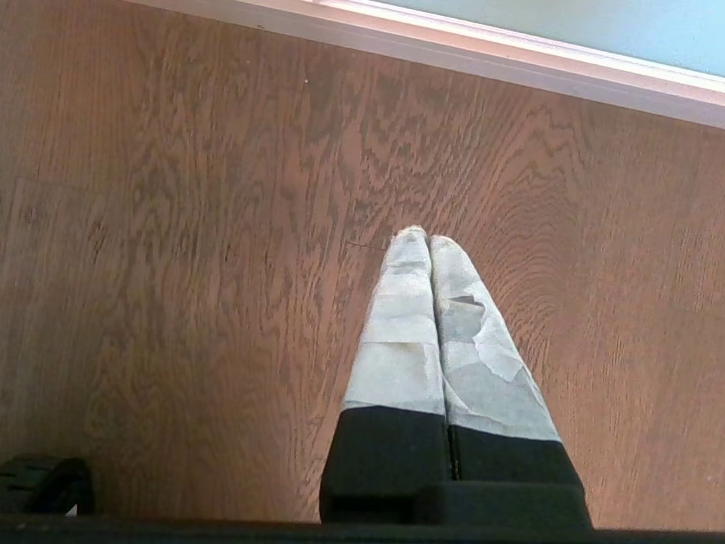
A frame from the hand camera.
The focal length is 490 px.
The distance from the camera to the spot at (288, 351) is 553 mm.
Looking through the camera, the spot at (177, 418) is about 560 mm away.
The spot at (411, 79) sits 537 mm from the camera.
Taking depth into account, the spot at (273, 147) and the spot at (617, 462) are 532 mm apart.
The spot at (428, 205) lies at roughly 541 mm from the camera.
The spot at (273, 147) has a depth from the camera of 545 mm.
